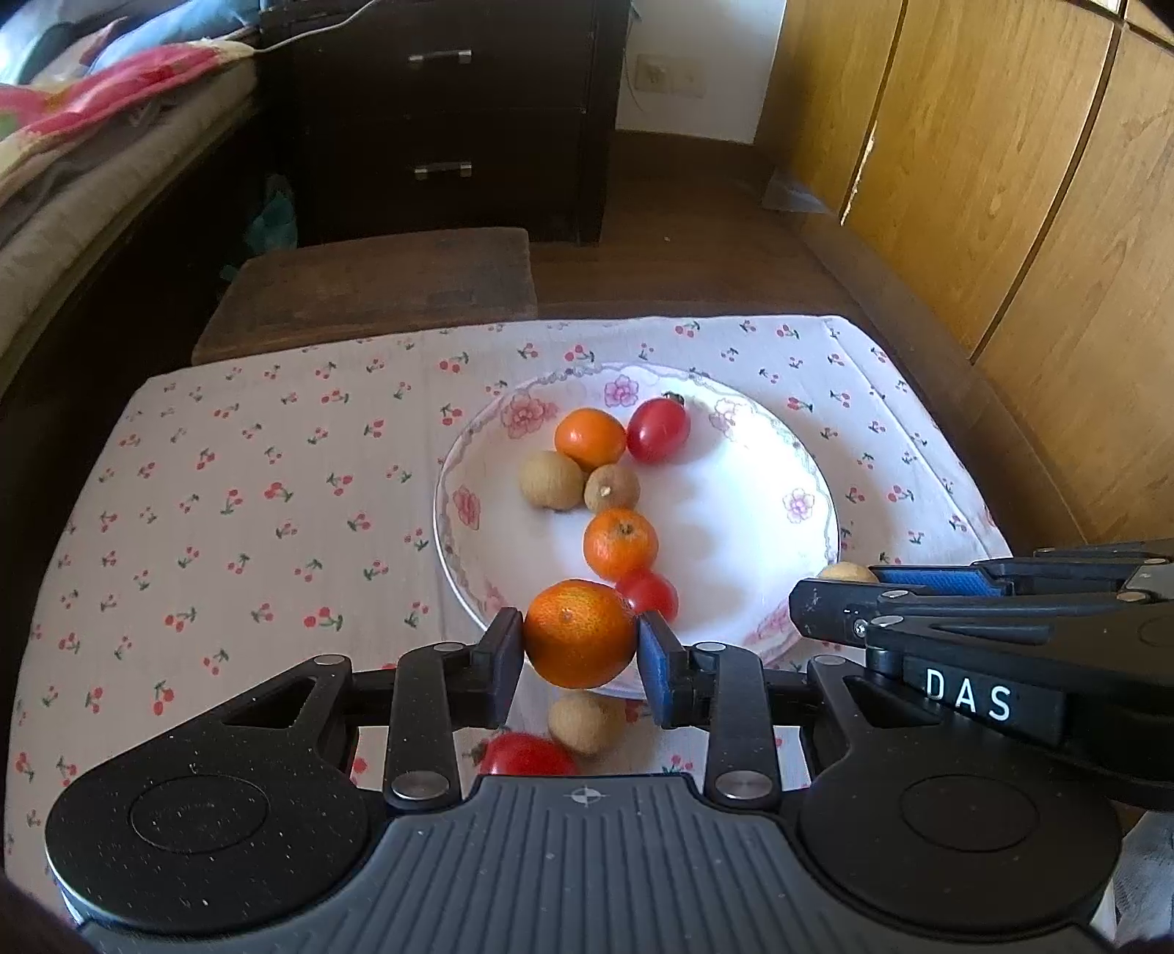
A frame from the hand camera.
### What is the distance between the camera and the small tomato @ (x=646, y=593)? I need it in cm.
About 21.8 cm.

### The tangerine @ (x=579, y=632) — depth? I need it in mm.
About 141 mm.

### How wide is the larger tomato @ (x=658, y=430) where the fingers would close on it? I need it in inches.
About 1.3 in.

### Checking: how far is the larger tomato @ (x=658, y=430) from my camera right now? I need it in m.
About 0.276 m.

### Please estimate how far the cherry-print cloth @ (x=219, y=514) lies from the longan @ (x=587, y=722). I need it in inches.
About 8.9 in.

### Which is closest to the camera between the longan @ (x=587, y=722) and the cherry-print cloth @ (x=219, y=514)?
The longan.

